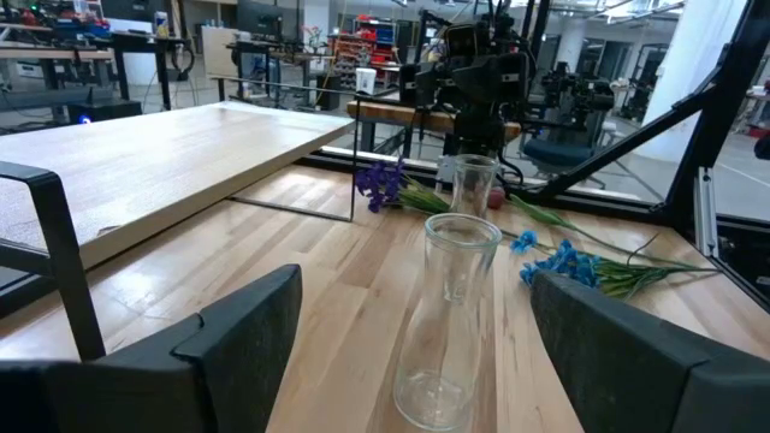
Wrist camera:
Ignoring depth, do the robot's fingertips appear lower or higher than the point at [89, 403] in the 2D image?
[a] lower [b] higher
[b] higher
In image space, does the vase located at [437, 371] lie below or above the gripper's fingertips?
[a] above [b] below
[b] below
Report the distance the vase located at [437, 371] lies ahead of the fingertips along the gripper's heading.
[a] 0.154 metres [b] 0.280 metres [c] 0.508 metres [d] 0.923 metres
[a] 0.154 metres
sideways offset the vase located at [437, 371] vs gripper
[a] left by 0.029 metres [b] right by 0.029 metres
[b] right by 0.029 metres
